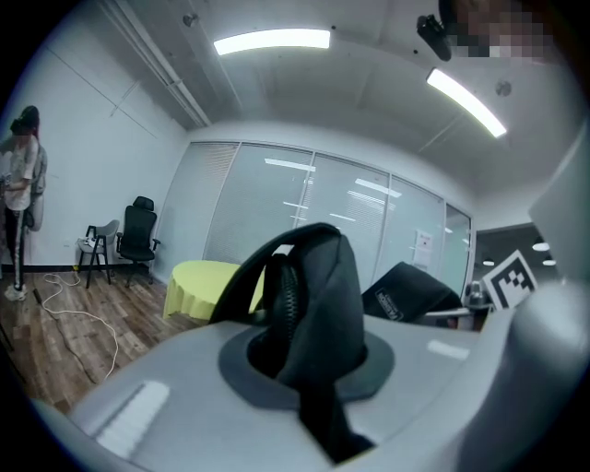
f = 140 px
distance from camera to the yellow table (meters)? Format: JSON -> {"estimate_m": 0.78}
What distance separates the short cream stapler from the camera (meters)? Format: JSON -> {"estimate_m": null}
